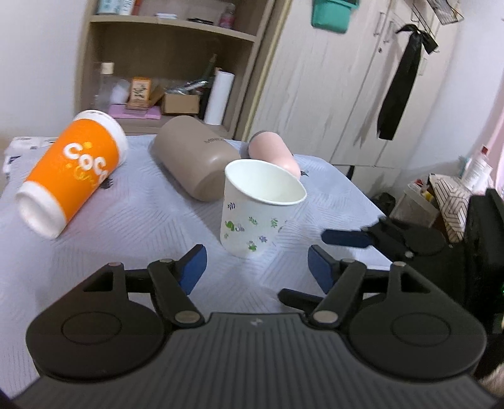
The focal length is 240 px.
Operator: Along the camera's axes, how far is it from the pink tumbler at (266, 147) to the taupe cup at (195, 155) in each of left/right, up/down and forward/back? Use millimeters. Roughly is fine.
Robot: 83 mm to the left, 29 mm down, 103 mm back
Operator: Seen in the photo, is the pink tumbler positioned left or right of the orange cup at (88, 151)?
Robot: right
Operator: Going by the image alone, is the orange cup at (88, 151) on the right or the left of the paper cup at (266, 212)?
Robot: left
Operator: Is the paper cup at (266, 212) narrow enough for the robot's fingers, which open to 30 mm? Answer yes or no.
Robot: no
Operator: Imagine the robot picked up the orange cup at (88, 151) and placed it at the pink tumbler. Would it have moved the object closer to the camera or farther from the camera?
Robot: farther
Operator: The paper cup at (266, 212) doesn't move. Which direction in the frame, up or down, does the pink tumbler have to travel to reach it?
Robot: down
